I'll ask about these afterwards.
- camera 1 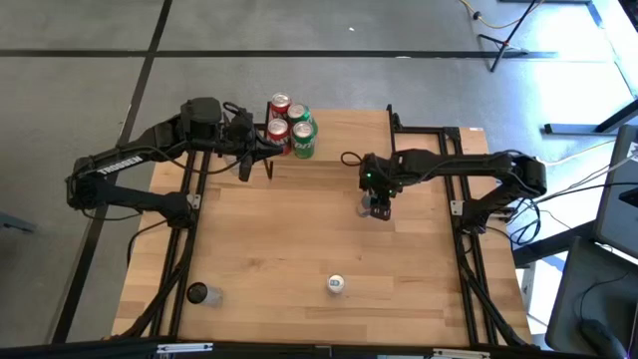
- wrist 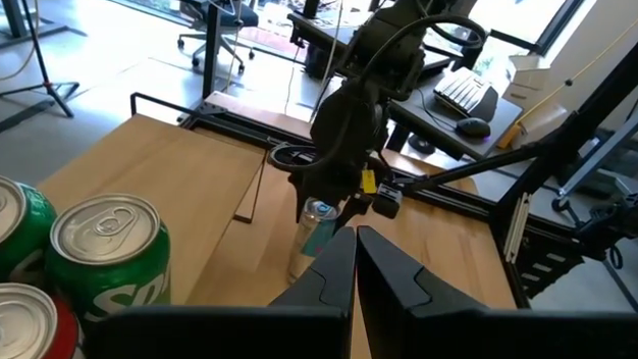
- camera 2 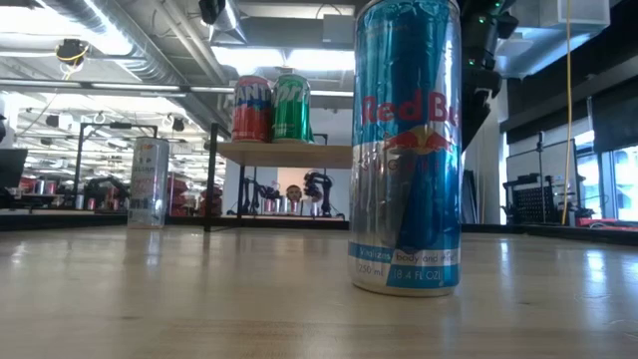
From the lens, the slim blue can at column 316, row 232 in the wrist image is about 0.4 m away.
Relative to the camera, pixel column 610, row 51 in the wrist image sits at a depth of 2.6 m.
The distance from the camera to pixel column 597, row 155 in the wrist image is 2.5 m.
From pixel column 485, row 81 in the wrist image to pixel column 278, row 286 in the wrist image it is 1.3 m.
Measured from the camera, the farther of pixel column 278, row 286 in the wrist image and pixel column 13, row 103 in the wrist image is pixel column 13, row 103 in the wrist image.
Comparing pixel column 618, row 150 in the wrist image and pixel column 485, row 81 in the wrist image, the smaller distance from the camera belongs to pixel column 485, row 81 in the wrist image.
